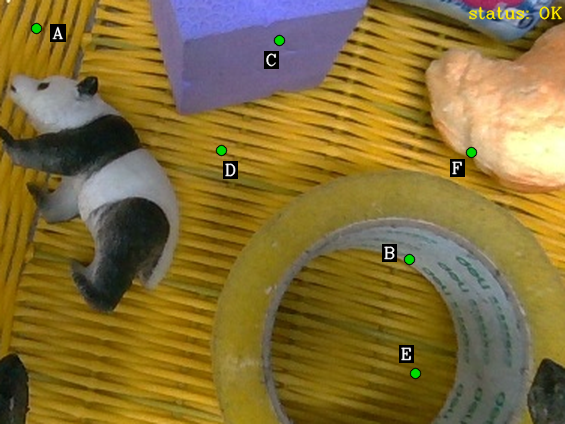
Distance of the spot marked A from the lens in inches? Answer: 8.2 inches
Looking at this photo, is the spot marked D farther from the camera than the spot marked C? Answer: Yes
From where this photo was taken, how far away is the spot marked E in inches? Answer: 8.8 inches
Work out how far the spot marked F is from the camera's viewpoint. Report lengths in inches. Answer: 8.7 inches
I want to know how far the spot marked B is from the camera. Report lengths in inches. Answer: 8.8 inches
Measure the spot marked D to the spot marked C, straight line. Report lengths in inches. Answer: 2.2 inches
